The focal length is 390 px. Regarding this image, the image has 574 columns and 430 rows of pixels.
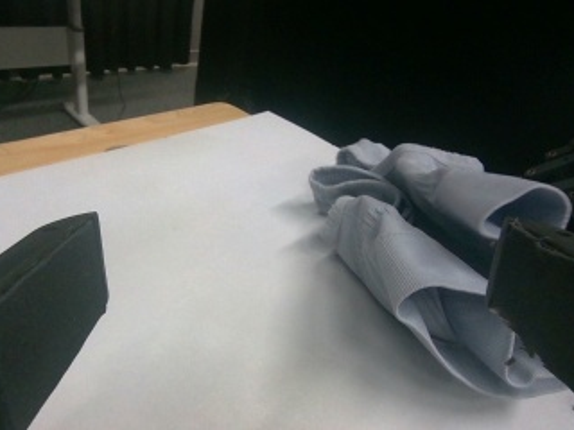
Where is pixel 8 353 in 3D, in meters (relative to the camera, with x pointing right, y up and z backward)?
(-0.044, -0.022, -0.058)

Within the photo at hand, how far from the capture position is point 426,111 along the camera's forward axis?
2.717 feet

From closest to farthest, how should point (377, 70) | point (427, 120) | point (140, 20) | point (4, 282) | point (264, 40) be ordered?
point (4, 282) → point (427, 120) → point (377, 70) → point (264, 40) → point (140, 20)

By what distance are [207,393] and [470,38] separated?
0.777 m

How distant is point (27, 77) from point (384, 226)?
2238 millimetres

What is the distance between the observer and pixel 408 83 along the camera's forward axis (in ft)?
2.794

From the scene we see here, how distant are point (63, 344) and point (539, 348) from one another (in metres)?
0.091

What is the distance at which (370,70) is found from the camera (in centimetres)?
92.4

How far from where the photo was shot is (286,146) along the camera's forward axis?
0.534m

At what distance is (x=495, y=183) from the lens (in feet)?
0.930

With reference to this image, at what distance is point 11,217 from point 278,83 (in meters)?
1.015

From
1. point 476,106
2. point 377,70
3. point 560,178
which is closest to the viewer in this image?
point 560,178

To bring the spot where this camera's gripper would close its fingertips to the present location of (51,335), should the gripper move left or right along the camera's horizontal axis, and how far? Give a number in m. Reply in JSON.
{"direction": "left", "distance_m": 0.045}

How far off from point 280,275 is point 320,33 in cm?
87.7

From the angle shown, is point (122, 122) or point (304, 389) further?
point (122, 122)

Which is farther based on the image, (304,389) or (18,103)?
(18,103)

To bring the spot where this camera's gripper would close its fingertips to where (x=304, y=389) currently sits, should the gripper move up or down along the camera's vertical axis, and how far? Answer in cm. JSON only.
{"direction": "down", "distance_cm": 11.1}

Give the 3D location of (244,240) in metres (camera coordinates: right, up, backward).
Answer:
(-0.039, -0.024, -0.355)

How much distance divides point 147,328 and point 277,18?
1.114 meters

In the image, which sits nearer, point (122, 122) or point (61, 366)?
point (61, 366)

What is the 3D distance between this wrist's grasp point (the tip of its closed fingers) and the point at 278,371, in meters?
0.178

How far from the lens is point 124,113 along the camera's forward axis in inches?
73.77

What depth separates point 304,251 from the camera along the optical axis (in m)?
0.363

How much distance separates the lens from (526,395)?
0.904ft

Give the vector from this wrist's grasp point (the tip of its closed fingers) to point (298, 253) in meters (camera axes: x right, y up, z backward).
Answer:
(0.008, -0.033, -0.248)

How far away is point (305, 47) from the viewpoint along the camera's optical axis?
1081 mm

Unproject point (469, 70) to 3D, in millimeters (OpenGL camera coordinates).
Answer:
(340, 271, -754)
